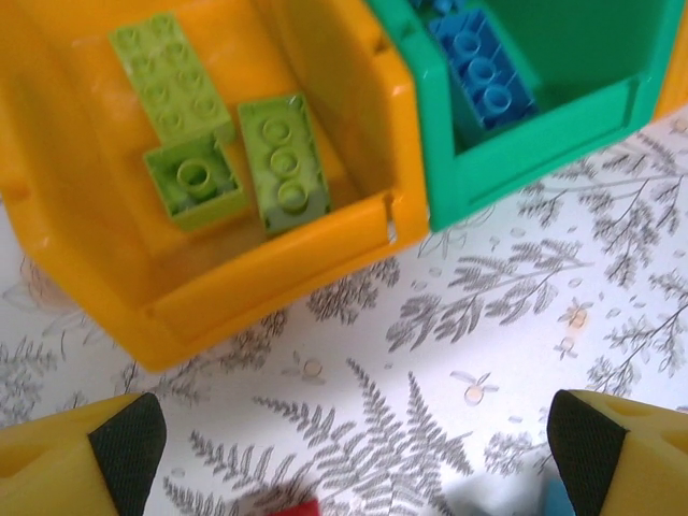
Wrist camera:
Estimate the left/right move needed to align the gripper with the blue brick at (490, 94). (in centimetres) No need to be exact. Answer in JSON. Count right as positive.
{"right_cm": 7}

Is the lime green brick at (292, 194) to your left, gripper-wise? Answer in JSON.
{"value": true}

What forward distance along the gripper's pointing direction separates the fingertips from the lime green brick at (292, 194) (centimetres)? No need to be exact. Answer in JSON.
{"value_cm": 11}

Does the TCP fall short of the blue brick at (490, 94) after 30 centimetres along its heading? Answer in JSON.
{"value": false}

